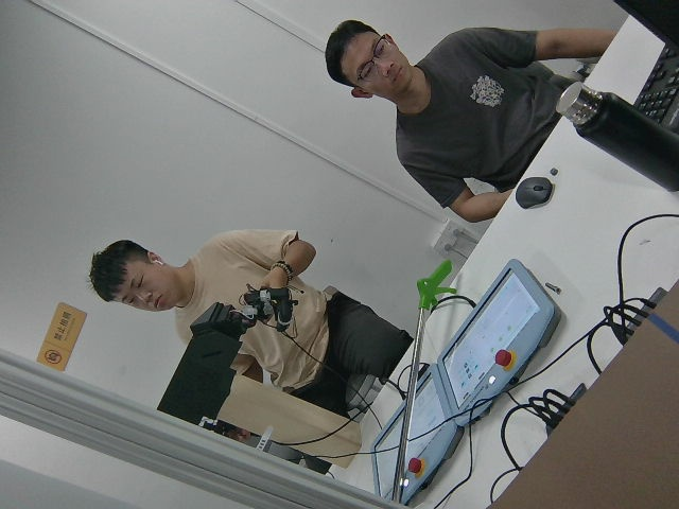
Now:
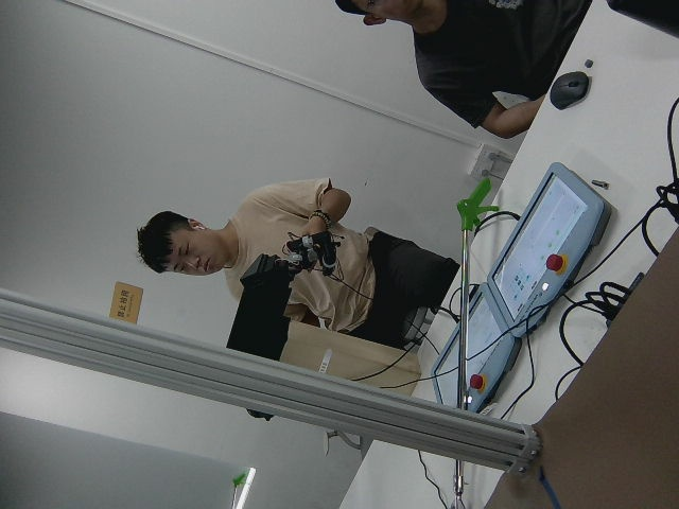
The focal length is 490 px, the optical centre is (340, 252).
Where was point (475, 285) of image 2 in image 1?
[425, 365]
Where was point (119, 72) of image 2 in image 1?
[103, 95]
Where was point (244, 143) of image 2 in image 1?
[218, 184]
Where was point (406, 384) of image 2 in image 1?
[344, 456]
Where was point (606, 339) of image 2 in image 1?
[544, 450]
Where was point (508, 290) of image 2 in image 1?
[456, 375]
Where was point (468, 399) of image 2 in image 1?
[404, 482]
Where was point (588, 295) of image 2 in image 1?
[531, 400]
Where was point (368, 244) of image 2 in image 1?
[326, 303]
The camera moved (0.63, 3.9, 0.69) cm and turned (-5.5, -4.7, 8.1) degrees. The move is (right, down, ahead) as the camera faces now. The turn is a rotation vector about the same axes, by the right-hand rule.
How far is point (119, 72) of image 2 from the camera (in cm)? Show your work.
Same point in image 1: (103, 95)
Lens distortion: small
Without the rotation = (103, 95) rotated by (5.5, 4.7, -8.1) degrees = (121, 81)
Parallax in y = 81 - 72 = 9 px, too small to triangulate
Depth by eye ≈ 225.4 cm
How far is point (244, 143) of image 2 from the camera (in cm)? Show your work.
Same point in image 1: (218, 184)
Lens distortion: small
Without the rotation = (218, 184) rotated by (5.5, 4.7, -8.1) degrees = (247, 152)
Parallax in y = 152 - 143 = 9 px, too small to triangulate
Depth by eye ≈ 238.5 cm
